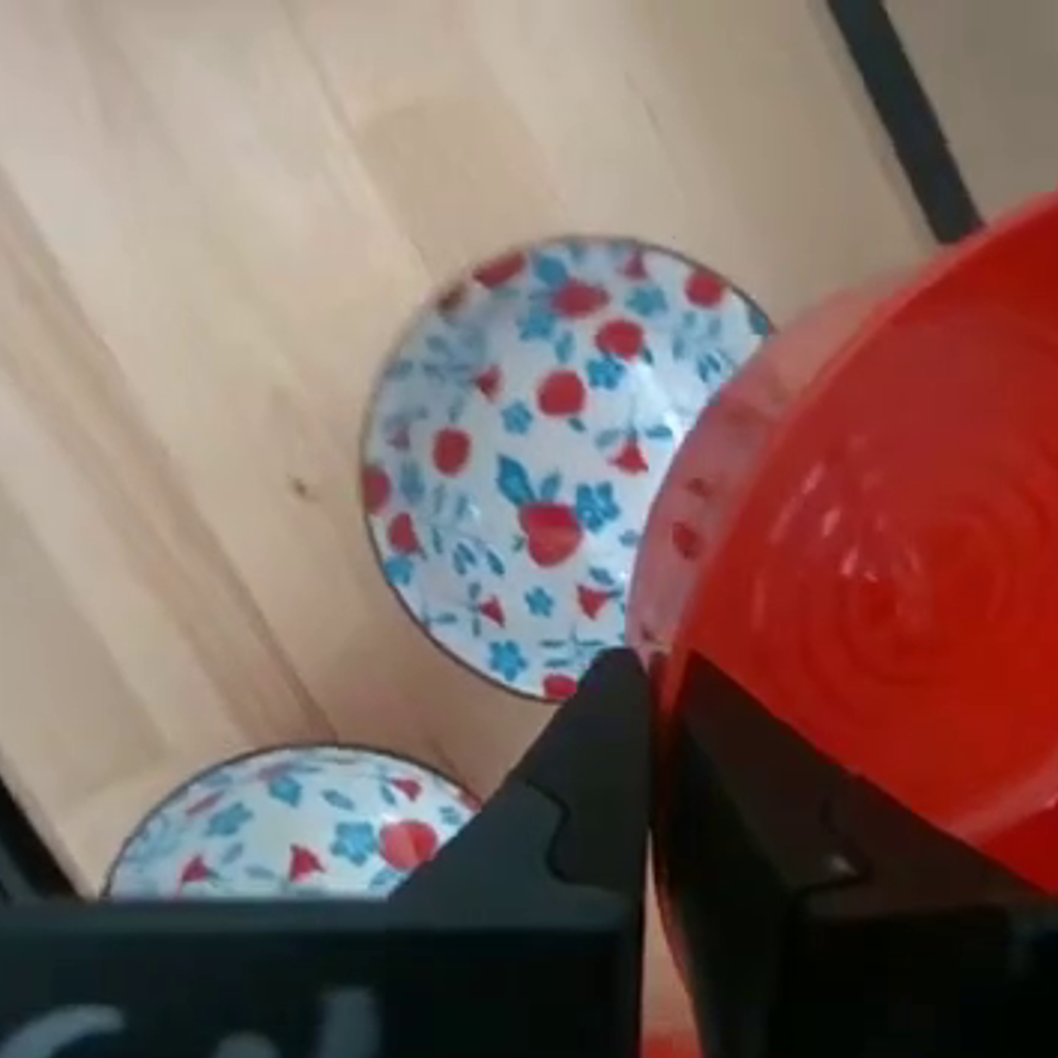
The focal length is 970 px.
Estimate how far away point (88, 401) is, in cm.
28.9
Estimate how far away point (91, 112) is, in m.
0.278
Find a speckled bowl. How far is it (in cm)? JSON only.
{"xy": [536, 452], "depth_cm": 29.1}
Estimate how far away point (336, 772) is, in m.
0.293
